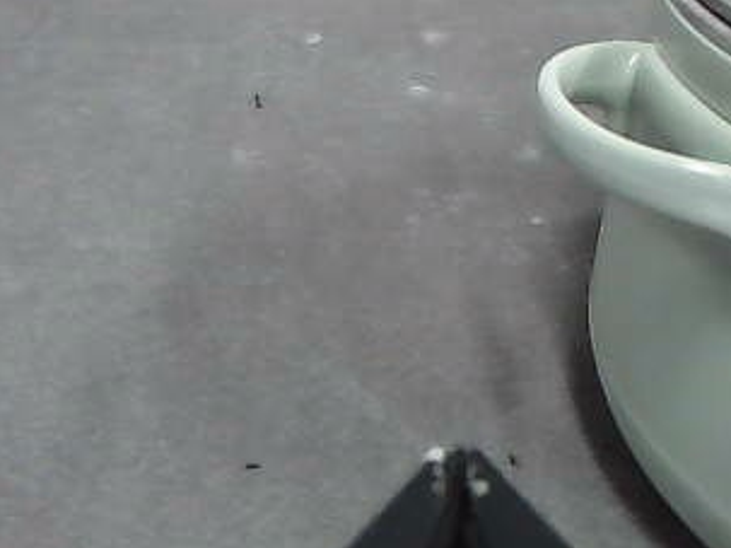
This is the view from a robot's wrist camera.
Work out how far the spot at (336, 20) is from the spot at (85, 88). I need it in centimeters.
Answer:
14.9
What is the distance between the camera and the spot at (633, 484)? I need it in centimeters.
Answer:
30.1
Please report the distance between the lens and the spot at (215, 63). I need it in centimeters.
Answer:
55.1
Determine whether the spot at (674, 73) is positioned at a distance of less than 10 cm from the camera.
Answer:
No
